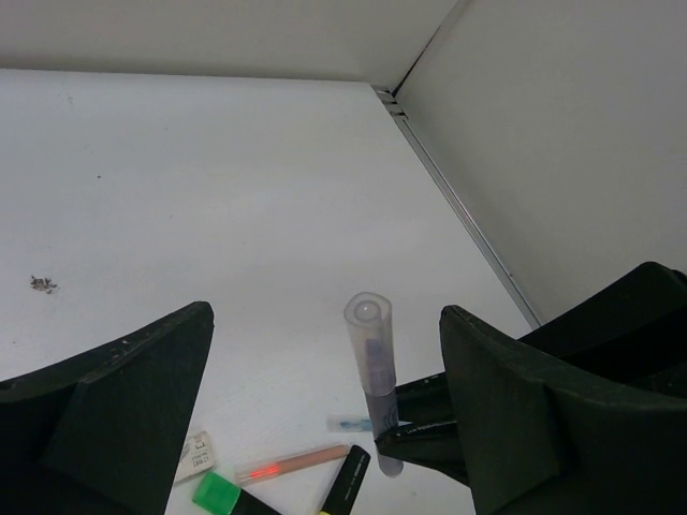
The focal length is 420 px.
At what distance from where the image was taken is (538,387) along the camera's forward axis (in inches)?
3.00

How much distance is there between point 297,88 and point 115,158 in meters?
0.341

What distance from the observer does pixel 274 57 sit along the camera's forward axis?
0.655 meters

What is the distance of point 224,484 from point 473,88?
76.4cm

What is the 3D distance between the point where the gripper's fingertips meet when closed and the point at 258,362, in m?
0.306

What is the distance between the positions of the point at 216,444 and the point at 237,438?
2.0 centimetres

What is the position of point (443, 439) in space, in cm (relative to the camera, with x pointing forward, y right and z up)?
(14.7, 3.7, -6.2)

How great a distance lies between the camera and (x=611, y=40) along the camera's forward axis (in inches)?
24.32

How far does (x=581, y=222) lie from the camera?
717 millimetres

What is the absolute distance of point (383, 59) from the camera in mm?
802

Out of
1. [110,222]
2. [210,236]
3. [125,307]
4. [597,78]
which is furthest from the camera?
[597,78]

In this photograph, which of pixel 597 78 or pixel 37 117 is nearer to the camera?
pixel 37 117

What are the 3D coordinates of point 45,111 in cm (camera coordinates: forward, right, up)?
(44.7, -31.6, 16.5)

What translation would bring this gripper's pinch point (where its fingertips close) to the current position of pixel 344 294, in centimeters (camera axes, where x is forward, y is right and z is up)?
(38.3, 1.2, -2.1)

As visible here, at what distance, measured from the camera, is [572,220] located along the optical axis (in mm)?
726

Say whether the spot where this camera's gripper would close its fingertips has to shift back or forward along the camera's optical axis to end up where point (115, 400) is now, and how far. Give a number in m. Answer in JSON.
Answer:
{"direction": "back", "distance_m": 0.062}

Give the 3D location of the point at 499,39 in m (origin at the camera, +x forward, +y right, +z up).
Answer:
(0.730, 0.282, 0.396)

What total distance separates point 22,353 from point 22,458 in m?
0.347

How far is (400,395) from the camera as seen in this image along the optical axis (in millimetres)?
161

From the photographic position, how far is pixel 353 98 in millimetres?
763

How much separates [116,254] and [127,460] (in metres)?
0.367

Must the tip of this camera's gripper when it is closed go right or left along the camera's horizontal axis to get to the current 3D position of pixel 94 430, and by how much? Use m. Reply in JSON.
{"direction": "left", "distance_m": 0.042}

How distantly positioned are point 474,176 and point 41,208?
0.717 m

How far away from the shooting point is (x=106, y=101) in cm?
49.3

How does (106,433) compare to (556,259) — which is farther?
(556,259)

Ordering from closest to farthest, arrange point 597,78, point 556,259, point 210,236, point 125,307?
1. point 125,307
2. point 210,236
3. point 597,78
4. point 556,259
